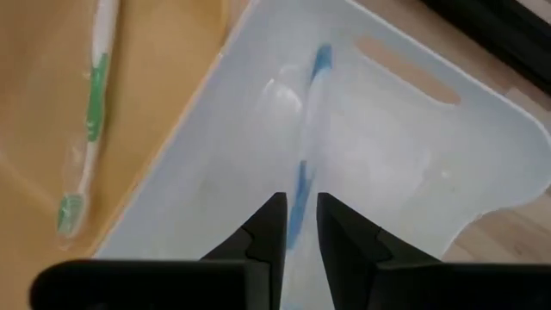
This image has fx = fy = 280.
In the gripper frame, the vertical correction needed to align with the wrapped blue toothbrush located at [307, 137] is 3 millimeters up.
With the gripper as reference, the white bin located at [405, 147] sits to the right.
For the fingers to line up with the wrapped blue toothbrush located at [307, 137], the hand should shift 10 millimeters right.
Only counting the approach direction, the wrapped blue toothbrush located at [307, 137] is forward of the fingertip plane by 80 millimeters.
